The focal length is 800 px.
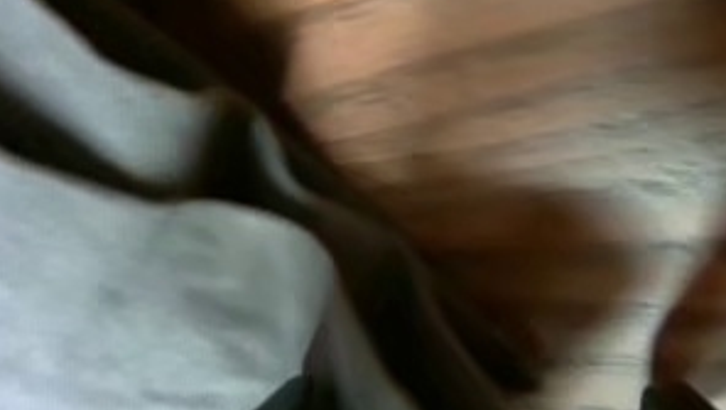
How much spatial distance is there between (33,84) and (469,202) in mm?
57

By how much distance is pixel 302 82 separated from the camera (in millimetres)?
94

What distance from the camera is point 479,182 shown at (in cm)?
9.2

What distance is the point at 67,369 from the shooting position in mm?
141

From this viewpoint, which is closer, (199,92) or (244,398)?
(199,92)

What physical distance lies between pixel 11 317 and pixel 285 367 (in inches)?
2.05

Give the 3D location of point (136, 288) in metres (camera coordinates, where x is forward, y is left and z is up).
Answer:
(0.120, 0.031, -0.011)

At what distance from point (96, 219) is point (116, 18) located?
31 millimetres

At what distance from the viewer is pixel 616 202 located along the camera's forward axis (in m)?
0.085

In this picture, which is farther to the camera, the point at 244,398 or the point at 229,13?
the point at 244,398

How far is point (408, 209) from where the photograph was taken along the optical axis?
0.099 metres

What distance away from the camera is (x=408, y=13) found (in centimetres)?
8.3

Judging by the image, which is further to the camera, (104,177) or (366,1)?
(104,177)

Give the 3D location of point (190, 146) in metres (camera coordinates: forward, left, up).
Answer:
(0.099, 0.020, 0.007)

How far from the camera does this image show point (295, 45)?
0.091 metres

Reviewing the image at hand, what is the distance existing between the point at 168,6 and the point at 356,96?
25 mm

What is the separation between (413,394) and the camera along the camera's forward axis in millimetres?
104

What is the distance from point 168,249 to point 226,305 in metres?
0.011

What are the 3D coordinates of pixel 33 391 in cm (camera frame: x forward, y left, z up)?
(14.9, 5.5, -3.1)

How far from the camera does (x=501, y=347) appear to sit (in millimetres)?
105
